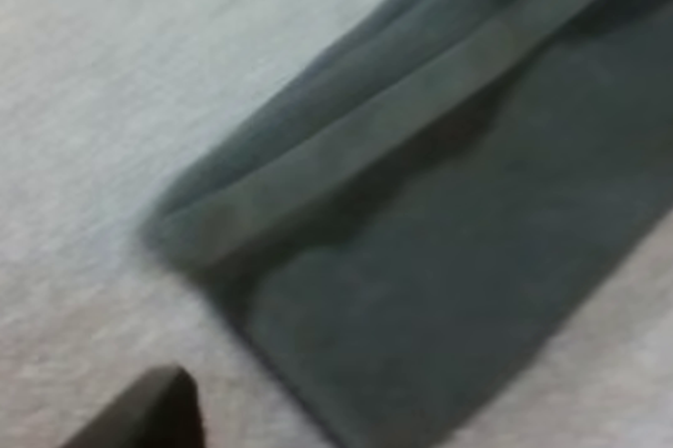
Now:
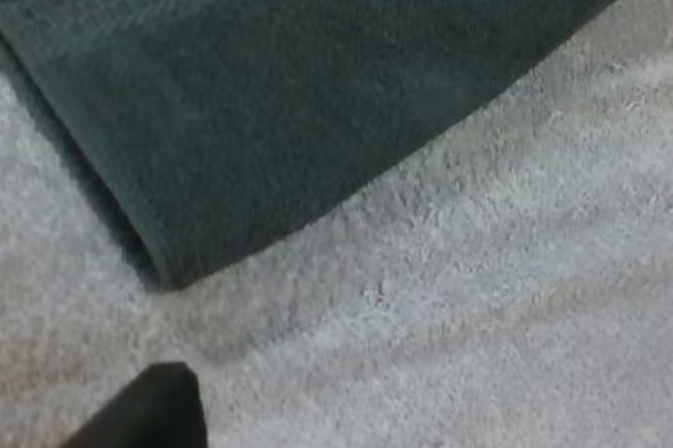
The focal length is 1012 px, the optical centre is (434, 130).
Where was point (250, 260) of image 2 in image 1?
[459, 432]
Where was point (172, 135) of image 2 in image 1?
[356, 319]
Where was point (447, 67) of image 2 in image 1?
[624, 175]
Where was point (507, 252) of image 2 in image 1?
out of view
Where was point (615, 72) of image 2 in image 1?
out of view
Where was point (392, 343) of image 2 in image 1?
out of view
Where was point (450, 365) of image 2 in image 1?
out of view
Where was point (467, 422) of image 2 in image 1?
out of view
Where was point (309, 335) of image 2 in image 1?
out of view
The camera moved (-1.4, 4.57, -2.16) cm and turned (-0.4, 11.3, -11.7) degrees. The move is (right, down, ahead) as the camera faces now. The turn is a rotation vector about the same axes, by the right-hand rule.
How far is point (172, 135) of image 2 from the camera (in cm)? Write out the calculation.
Match in image 1: (356, 319)
Lens distortion: small
Corrected for the turn = (356, 319) rotated by (0.4, -11.3, 11.7) degrees = (113, 278)
Parallax in y = 278 - 135 = 143 px
Pixels from centre = 278 - 130 = 148 px
Depth = (focal length × move down - pixels from centre × move ahead) / parallax = (1012 × 4.57 - 148 × (-2.16)) / 143 = (4624.84 - (-319.68)) / 143 = 4944.52 / 143 = 34.6 cm
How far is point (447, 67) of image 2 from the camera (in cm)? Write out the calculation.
Match in image 1: (624, 175)
Lens distortion: small
Corrected for the turn = (624, 175) rotated by (0.4, -11.3, 11.7) degrees = (411, 184)
Parallax in y = 184 - 67 = 117 px
Pixels from centre = 184 - 130 = 54 px
Depth = (focal length × move down - pixels from centre × move ahead) / parallax = (1012 × 4.57 - 54 × (-2.16)) / 117 = (4624.84 - (-116.64)) / 117 = 4741.48 / 117 = 40.5 cm
